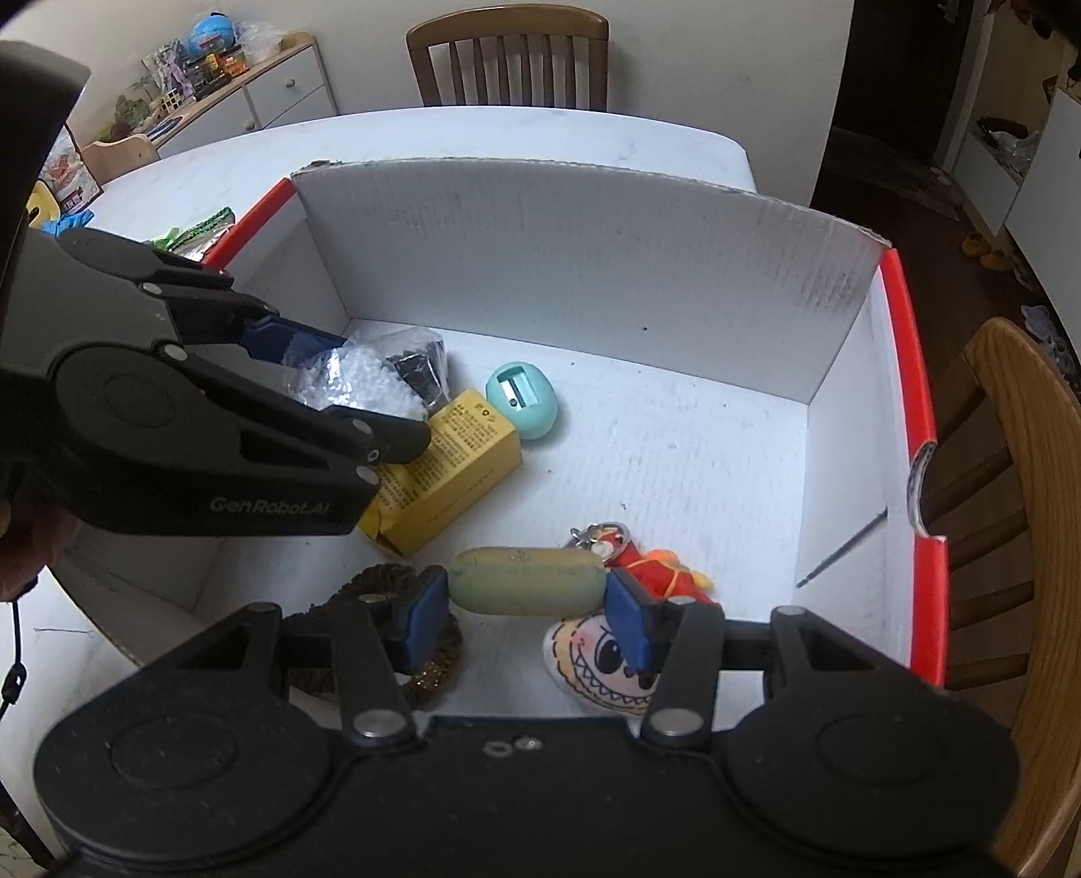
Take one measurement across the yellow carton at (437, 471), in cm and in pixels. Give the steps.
Actual size ≈ 7.3 cm
Endpoints: (366, 533), (503, 416)
Apparent size = √((503 − 366)² + (533 − 416)²) = 180 px
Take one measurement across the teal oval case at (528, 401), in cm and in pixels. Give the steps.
Actual size ≈ 3.8 cm
Endpoints: (498, 368), (551, 427)
Apparent size = √((551 − 498)² + (427 − 368)²) = 79 px
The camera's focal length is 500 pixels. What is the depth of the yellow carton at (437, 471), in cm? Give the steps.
Distance from the camera = focal length × actual size ÷ apparent size = 500 × 7.3 ÷ 180 = 20.3 cm
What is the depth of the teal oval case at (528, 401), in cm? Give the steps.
Distance from the camera = focal length × actual size ÷ apparent size = 500 × 3.8 ÷ 79 = 24.1 cm
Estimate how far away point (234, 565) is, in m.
0.216
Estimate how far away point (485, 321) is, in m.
0.261
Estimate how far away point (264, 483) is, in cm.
9.6
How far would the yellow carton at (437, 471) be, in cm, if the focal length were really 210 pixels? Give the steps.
Distance from the camera = focal length × actual size ÷ apparent size = 210 × 7.3 ÷ 180 = 8.5 cm
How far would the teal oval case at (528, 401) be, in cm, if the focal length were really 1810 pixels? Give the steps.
Distance from the camera = focal length × actual size ÷ apparent size = 1810 × 3.8 ÷ 79 = 87.1 cm
